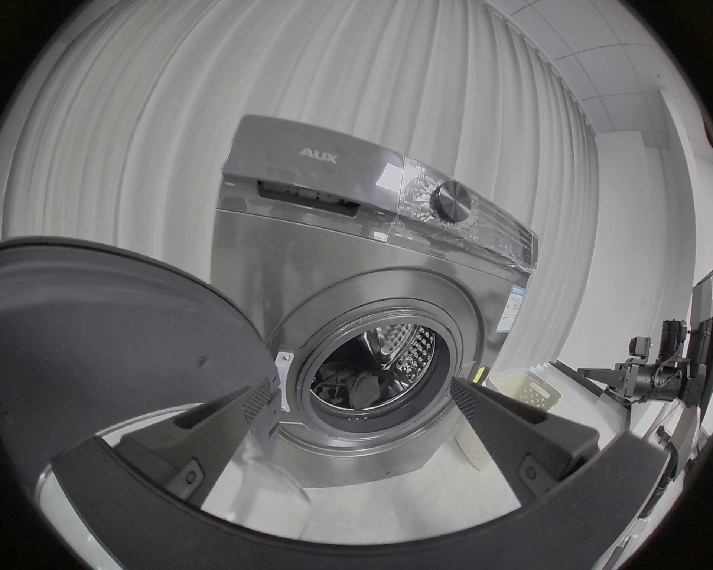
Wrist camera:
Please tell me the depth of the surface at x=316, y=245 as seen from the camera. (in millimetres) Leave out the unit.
224
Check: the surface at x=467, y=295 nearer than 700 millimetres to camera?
yes
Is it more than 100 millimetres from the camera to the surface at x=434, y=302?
yes
